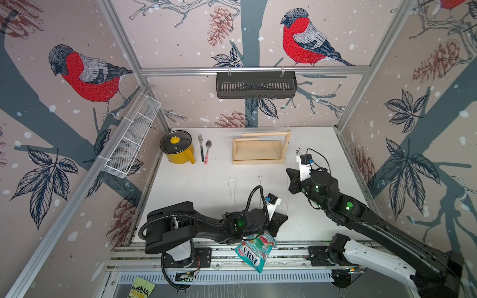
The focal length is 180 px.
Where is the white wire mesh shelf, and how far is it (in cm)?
(119, 164), 73.3 cm
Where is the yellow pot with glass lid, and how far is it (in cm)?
(178, 146), 97.6 cm
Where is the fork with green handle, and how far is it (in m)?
(199, 135), 1.178 m
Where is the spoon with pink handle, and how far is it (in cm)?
(208, 143), 113.0 cm
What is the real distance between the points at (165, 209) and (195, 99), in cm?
77.6
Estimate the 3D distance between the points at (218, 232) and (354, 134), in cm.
101.0
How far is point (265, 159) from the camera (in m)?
1.047
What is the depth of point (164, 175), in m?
1.012
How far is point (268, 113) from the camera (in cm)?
119.9
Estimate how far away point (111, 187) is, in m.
0.771
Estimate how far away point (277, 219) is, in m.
0.671
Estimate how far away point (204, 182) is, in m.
0.977
